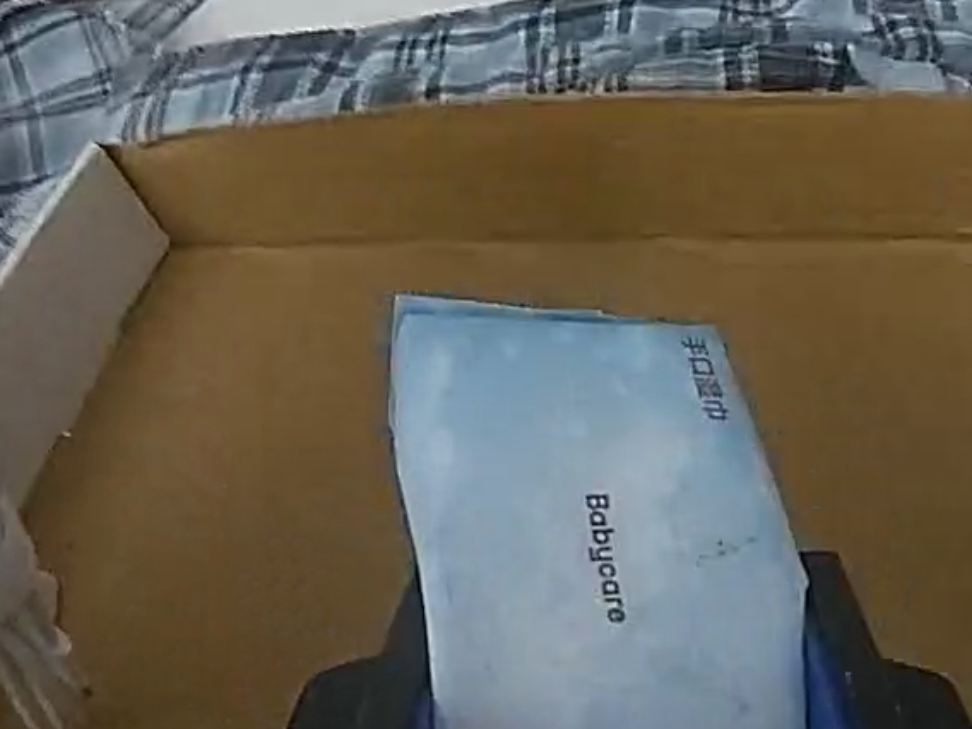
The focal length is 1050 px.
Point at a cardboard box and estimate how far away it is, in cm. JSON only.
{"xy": [899, 267], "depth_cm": 23.0}
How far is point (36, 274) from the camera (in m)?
0.23
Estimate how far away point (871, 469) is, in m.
0.20
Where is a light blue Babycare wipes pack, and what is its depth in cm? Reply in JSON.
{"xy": [604, 553], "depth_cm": 10.6}
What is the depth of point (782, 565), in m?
0.11
